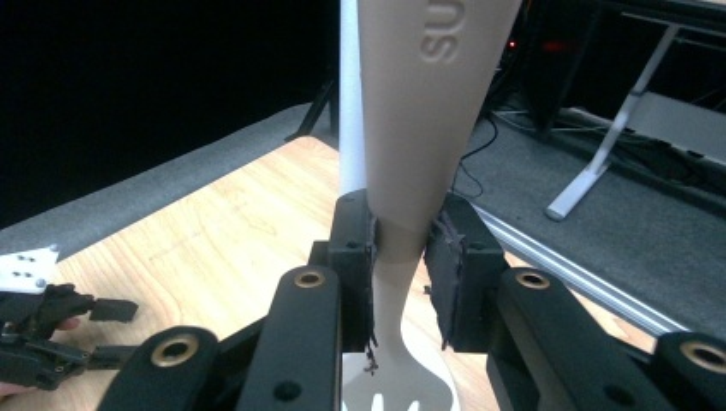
Question: When you look at this picture and think about how far things are from the camera, which would you say is nearer, the spot at (148, 88) or the spot at (658, 93)?
Answer: the spot at (148, 88)

Question: Does the spot at (434, 213) fall at a range of less than 6 cm from the camera? (yes/no)
Answer: no

Question: What's the z-distance of the spot at (261, 372) from the camera, in centimetres?
Answer: 5.0 cm

Question: distance camera the spot at (583, 115)
Answer in centimetres.
Answer: 191.5 cm

Question: How distant is the spot at (64, 154) from the spot at (88, 300), in centimetres?
Answer: 107.8 cm

Question: I wonder if the spot at (64, 154) is further away from the camera than the spot at (88, 300). (yes/no)
Answer: yes

